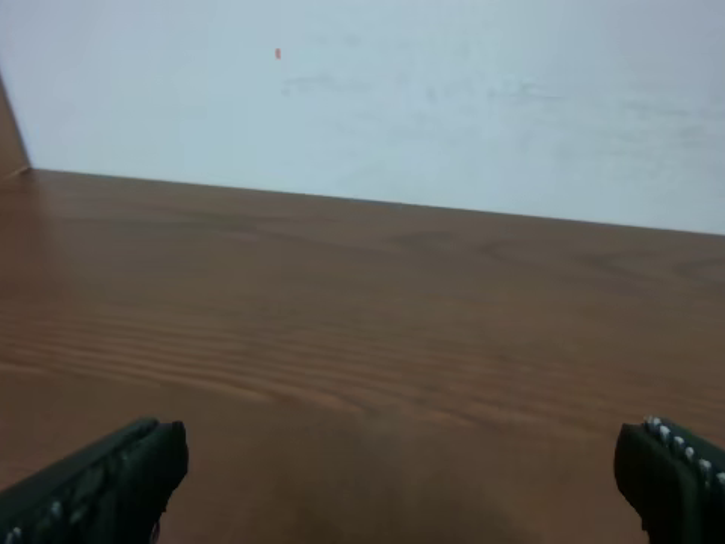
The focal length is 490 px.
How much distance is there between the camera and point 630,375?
352mm

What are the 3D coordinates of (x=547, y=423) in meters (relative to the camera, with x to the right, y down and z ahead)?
(0.122, 0.100, 0.314)

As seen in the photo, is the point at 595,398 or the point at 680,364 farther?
the point at 680,364

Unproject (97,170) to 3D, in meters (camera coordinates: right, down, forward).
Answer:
(-0.350, -0.135, 0.681)

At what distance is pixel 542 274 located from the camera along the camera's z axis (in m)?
0.476

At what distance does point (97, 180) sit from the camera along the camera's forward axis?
66.8 cm

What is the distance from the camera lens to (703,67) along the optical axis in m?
0.483

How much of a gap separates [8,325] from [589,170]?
586 mm

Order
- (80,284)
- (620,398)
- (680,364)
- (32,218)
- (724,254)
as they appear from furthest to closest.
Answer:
1. (32,218)
2. (724,254)
3. (80,284)
4. (680,364)
5. (620,398)

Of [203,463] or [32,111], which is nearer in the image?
[203,463]

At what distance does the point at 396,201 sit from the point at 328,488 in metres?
0.408

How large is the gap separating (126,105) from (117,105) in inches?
0.48

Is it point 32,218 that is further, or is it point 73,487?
point 32,218

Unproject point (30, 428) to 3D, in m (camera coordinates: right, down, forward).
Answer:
(-0.202, 0.096, 0.316)

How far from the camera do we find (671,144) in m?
0.523

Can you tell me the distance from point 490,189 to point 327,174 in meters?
0.203

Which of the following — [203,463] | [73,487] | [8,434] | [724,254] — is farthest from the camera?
[724,254]

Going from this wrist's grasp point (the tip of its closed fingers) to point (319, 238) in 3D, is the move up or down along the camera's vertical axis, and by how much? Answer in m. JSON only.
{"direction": "up", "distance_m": 0.070}

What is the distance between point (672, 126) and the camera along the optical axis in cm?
51.5

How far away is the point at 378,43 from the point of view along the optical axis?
53.5 centimetres

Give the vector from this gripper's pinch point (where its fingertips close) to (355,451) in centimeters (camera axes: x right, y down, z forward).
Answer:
(-1.1, 7.5, 20.3)

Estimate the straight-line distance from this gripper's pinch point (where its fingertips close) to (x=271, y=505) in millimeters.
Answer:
204

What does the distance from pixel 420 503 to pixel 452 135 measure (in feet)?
1.383

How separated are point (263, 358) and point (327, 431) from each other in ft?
0.279

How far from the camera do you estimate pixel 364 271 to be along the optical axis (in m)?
0.480

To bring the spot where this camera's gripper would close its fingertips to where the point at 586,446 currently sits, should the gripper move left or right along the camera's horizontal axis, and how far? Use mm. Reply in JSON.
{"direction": "right", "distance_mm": 134}

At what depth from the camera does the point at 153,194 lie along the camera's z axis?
63.3 centimetres
